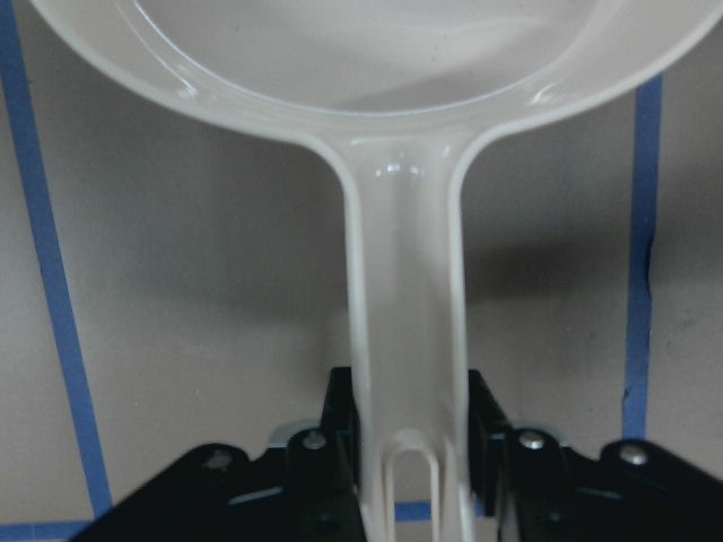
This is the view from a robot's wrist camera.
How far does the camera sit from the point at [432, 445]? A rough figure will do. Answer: approximately 15 cm
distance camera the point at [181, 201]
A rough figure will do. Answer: approximately 21 cm
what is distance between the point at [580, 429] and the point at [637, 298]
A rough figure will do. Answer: approximately 6 cm
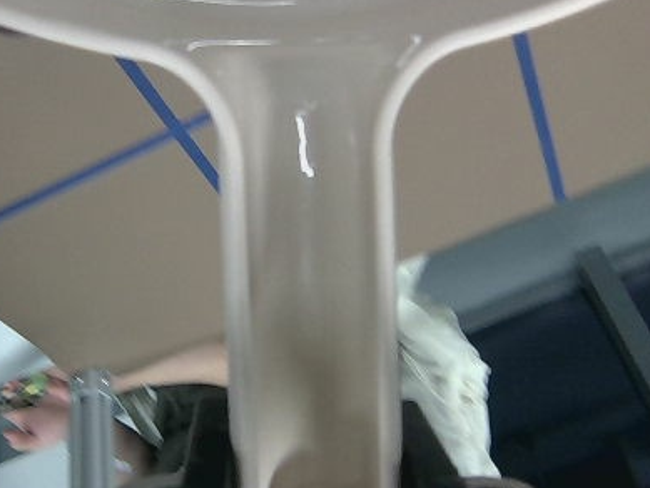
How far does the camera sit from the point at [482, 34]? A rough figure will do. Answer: approximately 14 cm
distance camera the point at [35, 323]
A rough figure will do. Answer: approximately 67 cm
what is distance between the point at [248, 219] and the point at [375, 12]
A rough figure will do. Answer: approximately 7 cm
